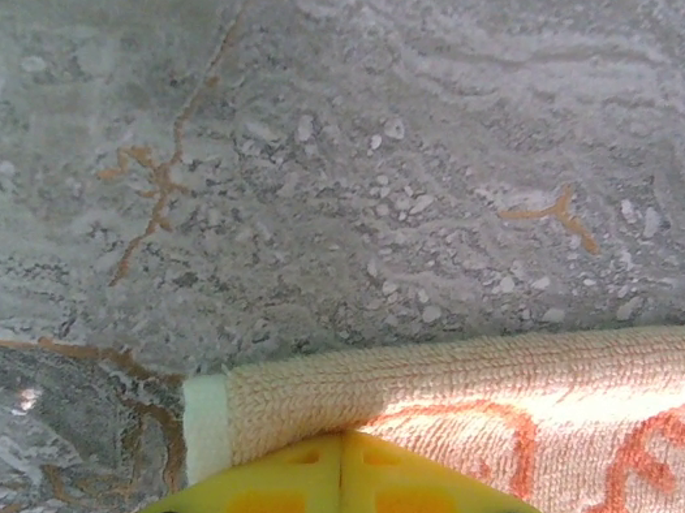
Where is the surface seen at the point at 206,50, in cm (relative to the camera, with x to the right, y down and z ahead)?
(-1.8, -2.8, 6.9)

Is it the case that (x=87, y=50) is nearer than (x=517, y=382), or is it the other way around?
(x=87, y=50)

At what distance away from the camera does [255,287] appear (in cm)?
8.1

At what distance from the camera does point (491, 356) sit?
0.089 m

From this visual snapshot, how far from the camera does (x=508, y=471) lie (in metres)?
0.099

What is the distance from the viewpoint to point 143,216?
0.074 meters

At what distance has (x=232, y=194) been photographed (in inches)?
2.98

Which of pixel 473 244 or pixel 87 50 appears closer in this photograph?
pixel 87 50

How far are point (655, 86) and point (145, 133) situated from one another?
0.267 ft

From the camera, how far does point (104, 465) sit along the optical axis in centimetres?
8.5

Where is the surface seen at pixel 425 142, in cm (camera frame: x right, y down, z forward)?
(1.3, -1.8, 8.0)

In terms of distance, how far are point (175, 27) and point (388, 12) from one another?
0.097ft

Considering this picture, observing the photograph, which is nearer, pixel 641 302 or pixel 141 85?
pixel 141 85

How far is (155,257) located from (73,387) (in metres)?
0.026

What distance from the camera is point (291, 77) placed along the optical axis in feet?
0.239

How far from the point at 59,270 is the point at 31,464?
35mm

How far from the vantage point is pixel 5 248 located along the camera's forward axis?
0.071 meters

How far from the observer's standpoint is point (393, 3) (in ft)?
0.239

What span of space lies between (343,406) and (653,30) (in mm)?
78

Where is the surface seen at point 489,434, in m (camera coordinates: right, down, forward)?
(0.027, 0.033, 0.095)
